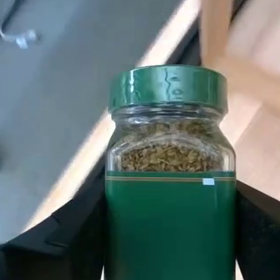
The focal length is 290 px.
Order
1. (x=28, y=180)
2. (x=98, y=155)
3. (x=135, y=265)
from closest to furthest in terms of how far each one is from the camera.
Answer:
(x=135, y=265) → (x=98, y=155) → (x=28, y=180)

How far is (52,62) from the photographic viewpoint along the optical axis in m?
1.248

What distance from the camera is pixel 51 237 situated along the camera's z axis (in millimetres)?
64

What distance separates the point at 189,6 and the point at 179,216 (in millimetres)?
207

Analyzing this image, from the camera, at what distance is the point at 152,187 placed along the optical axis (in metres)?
0.084

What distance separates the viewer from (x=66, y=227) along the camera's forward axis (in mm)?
69

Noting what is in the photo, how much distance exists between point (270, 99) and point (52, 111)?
3.530ft

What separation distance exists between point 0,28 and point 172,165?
5.029ft

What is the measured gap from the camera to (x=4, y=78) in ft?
4.163

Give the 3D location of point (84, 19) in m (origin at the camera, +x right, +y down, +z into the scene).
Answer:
(-0.248, -0.532, 1.275)

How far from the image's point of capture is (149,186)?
8.4 centimetres

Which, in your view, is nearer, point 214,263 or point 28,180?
point 214,263

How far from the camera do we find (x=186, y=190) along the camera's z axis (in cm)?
8.3

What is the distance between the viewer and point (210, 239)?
0.274 ft

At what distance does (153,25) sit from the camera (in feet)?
3.950

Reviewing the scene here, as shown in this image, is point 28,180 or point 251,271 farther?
point 28,180

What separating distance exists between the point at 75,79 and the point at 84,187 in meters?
1.056

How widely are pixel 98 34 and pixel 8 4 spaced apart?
51.2 centimetres

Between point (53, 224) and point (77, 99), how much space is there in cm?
115.3

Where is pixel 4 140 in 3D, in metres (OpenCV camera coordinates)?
(-0.569, 0.002, 1.183)

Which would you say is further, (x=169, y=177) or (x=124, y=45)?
(x=124, y=45)

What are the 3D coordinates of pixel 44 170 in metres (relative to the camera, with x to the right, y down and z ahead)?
(-0.379, 0.121, 1.124)

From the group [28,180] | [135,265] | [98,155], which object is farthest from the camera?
[28,180]
